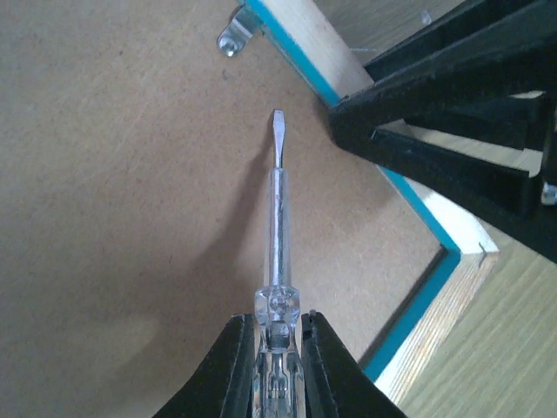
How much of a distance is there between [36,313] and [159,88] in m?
0.075

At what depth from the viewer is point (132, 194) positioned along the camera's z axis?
0.336 feet

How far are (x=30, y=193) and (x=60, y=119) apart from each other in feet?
0.074

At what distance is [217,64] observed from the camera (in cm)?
11.2

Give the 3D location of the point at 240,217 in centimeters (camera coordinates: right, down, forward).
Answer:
(-1.2, 0.2, 11.4)

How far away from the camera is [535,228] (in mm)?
87

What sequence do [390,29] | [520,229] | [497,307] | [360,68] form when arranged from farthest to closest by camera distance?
[497,307]
[390,29]
[360,68]
[520,229]

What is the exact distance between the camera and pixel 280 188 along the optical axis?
0.102 meters

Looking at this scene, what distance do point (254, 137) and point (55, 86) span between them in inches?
2.36

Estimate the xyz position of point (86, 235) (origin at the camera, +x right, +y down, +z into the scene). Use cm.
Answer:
(-5.6, 0.7, 9.9)

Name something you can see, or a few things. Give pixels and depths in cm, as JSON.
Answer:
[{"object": "brown backing panel", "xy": [130, 192], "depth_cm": 10.2}, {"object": "flat-blade screwdriver", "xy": [278, 218], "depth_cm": 9.8}]

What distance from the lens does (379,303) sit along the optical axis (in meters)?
0.139

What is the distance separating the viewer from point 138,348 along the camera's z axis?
10.6 cm

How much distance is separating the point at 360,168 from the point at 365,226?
23 mm

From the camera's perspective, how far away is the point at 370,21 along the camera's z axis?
139mm

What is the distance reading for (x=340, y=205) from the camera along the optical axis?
131 mm

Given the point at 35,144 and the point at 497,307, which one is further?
the point at 497,307

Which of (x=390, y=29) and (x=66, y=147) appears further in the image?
(x=390, y=29)
